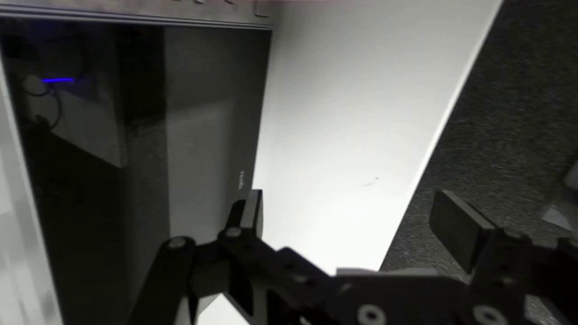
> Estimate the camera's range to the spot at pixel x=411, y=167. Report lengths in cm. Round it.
around 32 cm
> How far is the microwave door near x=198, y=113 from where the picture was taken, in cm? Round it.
around 30 cm
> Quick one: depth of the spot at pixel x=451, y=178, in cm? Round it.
around 114 cm
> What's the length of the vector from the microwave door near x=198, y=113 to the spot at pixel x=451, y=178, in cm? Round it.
around 106 cm
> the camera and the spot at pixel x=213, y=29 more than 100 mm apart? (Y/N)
Y
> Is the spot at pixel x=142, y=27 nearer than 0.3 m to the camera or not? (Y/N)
Y
